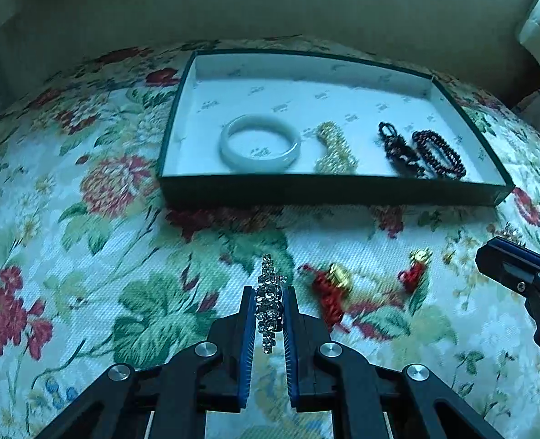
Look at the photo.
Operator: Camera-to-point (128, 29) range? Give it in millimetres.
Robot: roughly 395 millimetres
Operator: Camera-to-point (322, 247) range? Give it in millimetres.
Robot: roughly 189 millimetres
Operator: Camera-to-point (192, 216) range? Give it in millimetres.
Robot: roughly 194 millimetres
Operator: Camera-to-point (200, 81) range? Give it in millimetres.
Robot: roughly 296 millimetres
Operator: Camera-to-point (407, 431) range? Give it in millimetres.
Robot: roughly 48 millimetres
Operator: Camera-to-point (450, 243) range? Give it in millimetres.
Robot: roughly 200 millimetres
